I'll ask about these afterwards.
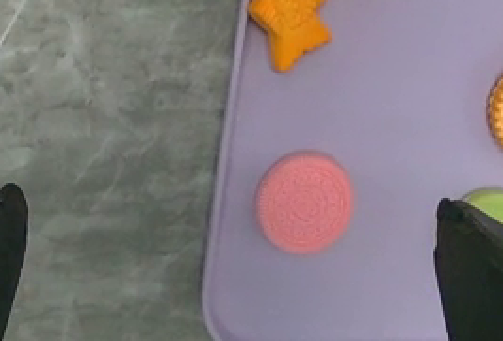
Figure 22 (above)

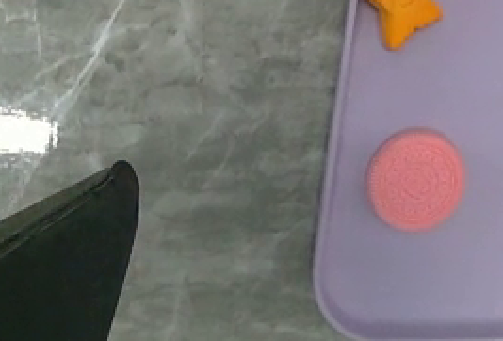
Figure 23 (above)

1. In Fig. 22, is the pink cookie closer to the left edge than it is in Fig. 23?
yes
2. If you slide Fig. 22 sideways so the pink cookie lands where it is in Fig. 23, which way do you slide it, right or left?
right
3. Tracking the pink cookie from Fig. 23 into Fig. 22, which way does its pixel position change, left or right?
left
